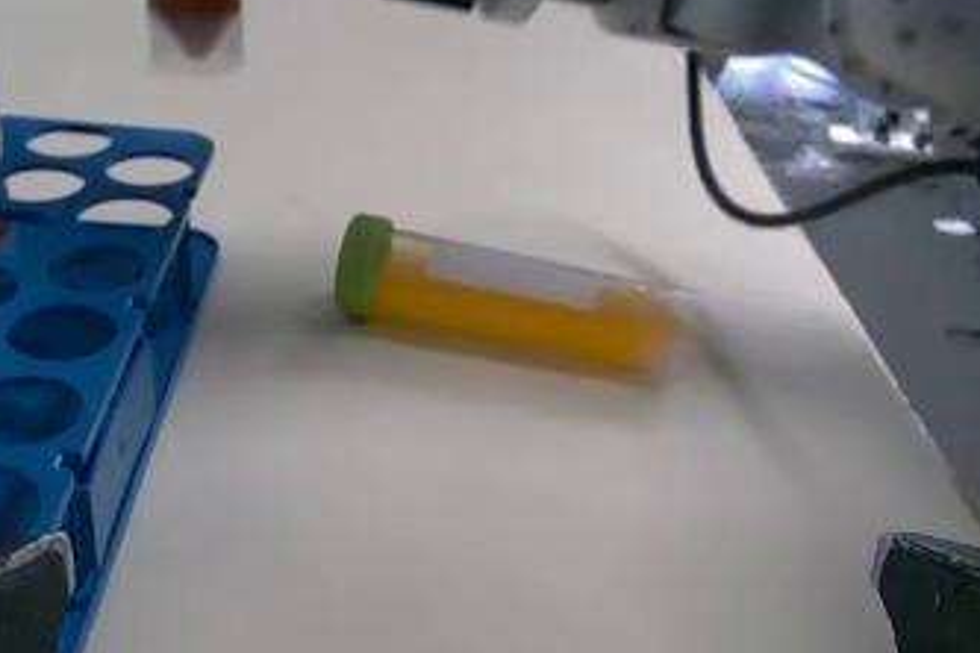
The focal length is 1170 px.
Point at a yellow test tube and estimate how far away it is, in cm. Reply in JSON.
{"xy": [540, 310], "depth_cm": 37.4}
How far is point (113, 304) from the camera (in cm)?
30.6
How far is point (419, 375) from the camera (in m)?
0.371
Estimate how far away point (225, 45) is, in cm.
35.3
